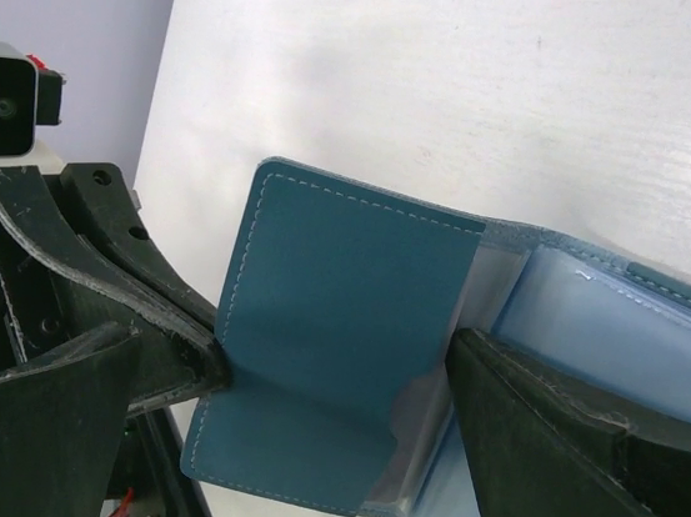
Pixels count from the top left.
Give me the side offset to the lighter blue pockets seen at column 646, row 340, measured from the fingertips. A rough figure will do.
Right 8 centimetres.
